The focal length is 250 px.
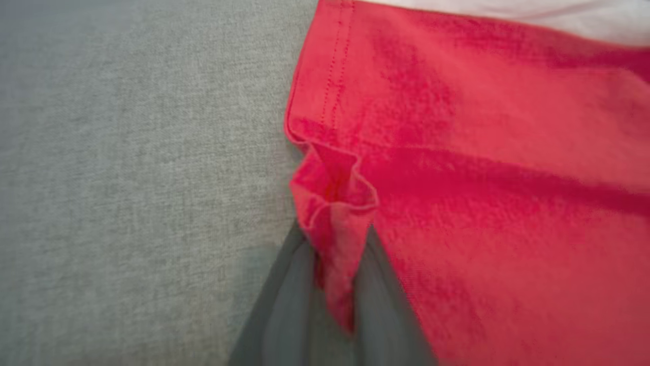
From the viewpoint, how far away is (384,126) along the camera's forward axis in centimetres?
9.8

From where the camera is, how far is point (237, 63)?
110 millimetres

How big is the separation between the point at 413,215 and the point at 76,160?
0.13 m

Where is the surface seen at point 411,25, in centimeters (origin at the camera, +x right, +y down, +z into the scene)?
(4.2, -7.2, 11.7)

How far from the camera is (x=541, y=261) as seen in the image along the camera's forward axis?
0.263 ft

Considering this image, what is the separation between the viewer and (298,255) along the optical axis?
69 millimetres

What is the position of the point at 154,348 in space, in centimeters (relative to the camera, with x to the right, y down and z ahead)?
(-5.1, 5.2, 7.1)

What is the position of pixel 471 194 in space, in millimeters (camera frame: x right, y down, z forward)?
(53, 7, 88)

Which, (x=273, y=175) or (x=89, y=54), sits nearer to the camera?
(x=273, y=175)

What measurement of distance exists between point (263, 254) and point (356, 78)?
0.267ft

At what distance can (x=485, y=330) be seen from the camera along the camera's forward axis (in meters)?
0.07

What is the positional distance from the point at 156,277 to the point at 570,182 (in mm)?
149

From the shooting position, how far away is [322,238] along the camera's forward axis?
0.243 ft

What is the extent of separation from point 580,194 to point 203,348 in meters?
0.14

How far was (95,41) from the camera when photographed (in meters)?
0.12

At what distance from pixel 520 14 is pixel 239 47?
0.15 meters

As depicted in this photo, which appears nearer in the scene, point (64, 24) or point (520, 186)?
point (520, 186)

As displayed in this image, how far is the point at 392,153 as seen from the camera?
9.3cm

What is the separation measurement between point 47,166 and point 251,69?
88 millimetres

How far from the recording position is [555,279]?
7.8 centimetres

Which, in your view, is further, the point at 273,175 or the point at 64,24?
the point at 64,24
